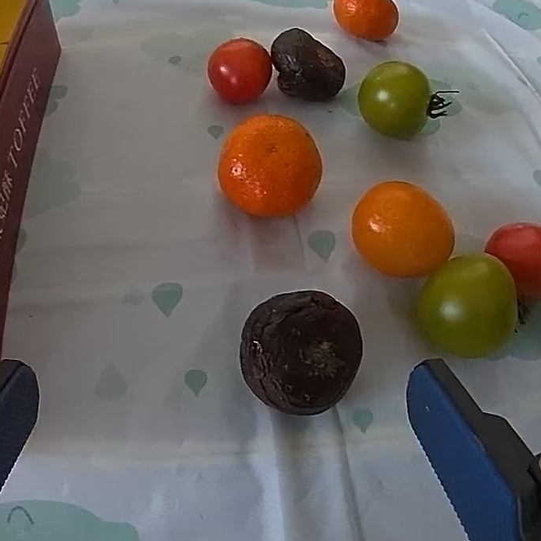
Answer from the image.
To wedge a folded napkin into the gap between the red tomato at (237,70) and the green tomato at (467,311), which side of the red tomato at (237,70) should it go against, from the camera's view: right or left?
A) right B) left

A

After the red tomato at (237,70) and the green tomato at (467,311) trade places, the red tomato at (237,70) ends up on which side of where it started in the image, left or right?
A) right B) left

A

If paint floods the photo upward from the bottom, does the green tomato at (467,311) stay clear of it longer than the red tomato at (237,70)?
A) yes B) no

B

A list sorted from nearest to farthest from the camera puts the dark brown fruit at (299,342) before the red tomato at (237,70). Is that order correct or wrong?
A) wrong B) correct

B

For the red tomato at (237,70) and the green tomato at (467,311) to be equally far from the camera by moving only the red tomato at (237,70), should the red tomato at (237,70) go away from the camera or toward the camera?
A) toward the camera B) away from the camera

A

